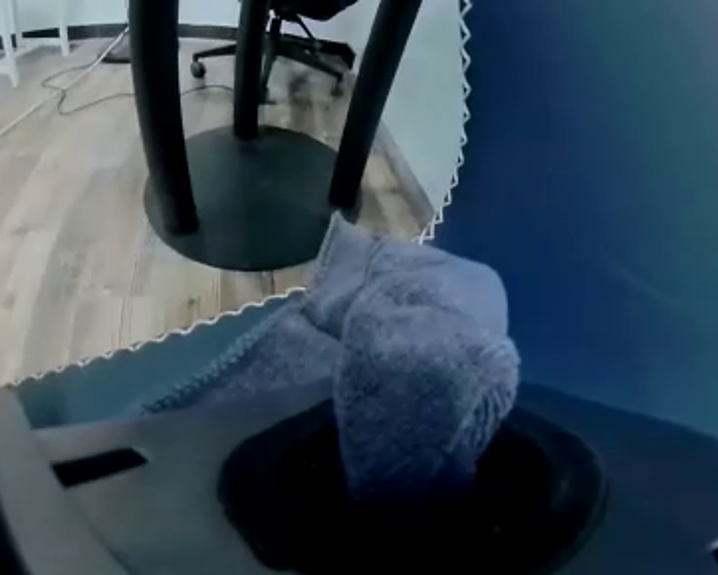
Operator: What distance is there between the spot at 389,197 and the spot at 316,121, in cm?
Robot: 45.0
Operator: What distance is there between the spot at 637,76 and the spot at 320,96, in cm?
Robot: 133.3
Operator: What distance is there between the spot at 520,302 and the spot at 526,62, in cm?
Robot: 8.5
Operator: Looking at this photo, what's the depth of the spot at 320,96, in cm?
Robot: 111.4
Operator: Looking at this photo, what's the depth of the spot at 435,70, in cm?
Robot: 74.7
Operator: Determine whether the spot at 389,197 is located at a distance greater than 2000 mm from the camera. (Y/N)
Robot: N.
